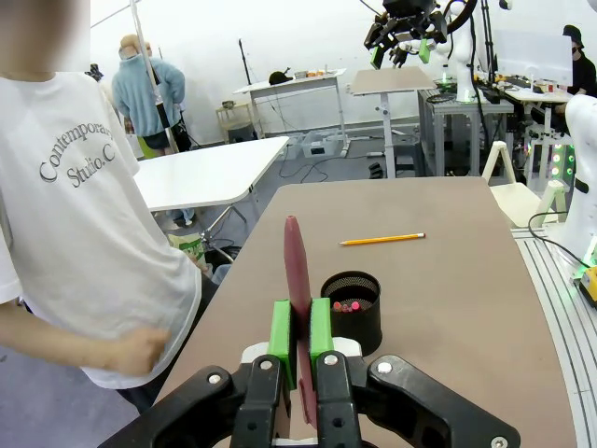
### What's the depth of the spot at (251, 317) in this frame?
58.0 cm

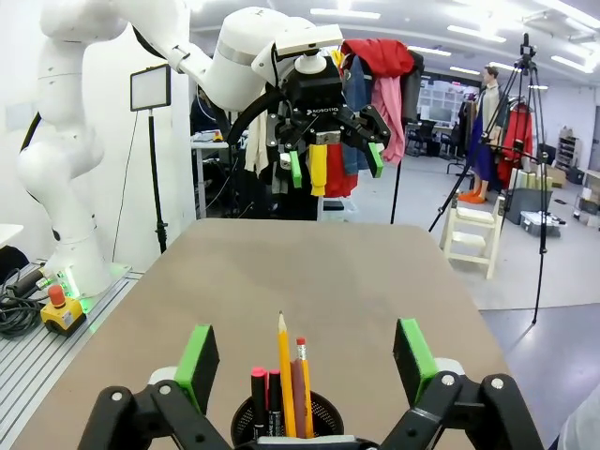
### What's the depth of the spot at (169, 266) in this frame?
63.6 cm

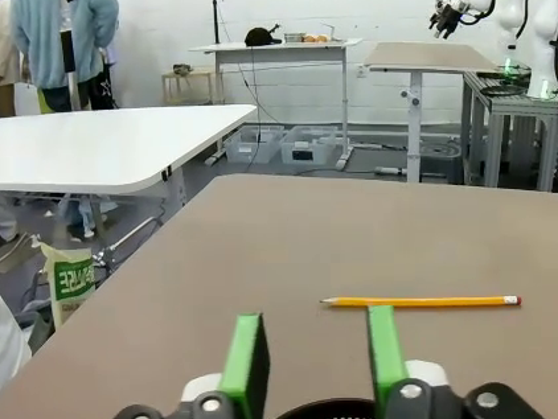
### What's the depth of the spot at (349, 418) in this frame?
19.3 cm

